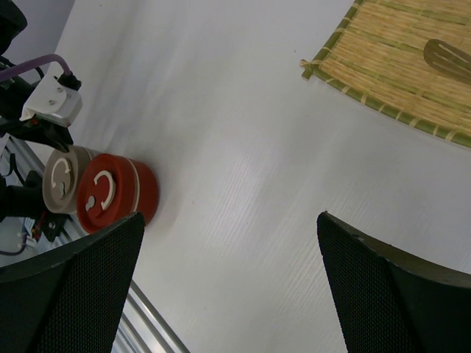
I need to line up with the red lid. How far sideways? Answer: That's 17.1 centimeters left.
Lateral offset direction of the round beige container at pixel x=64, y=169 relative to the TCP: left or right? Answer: The answer is left.
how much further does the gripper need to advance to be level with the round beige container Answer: The round beige container: 23.1 centimeters.
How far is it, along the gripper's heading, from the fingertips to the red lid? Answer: 16.1 centimeters or so.
